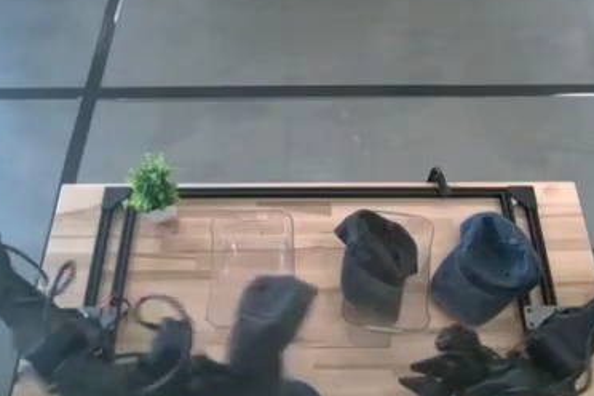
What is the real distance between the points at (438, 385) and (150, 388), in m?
0.396
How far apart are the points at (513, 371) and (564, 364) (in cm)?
6.2
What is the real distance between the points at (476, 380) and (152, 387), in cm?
44.6
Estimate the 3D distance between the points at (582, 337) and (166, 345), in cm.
51.9
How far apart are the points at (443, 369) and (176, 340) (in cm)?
45.3
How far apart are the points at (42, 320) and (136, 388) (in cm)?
13.6
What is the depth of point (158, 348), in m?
0.568
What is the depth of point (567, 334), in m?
0.660
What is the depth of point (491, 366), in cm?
72.6
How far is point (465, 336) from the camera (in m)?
0.753
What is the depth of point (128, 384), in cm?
58.3
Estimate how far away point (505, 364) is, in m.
0.715
